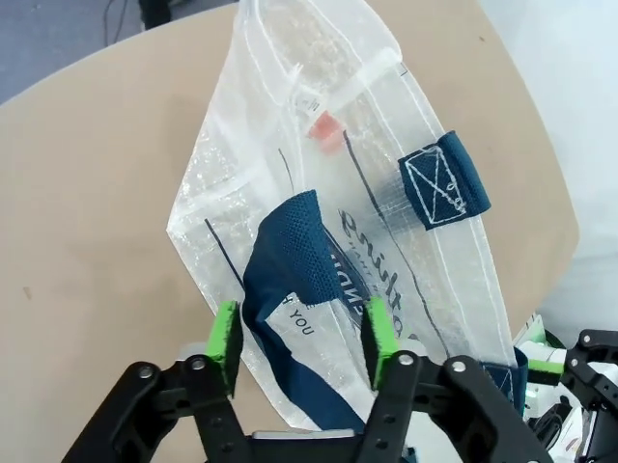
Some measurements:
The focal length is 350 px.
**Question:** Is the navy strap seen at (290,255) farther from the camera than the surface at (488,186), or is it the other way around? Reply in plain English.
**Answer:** That would be the surface at (488,186).

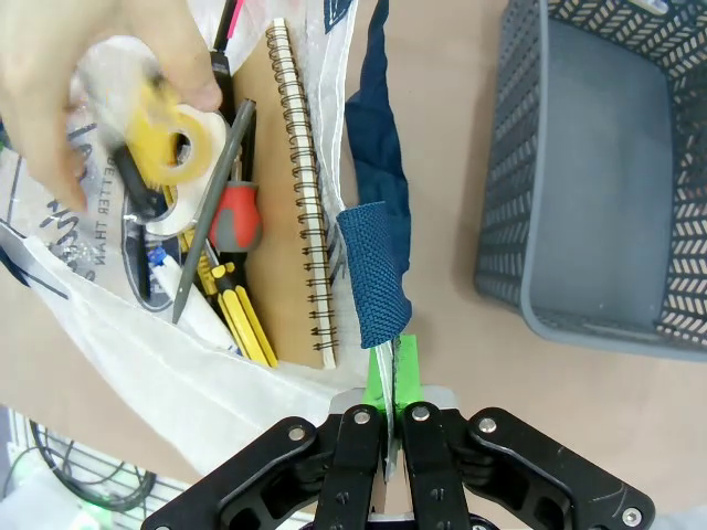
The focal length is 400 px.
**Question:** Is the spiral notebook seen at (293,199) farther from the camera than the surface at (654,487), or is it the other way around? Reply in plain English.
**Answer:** That would be the surface at (654,487).

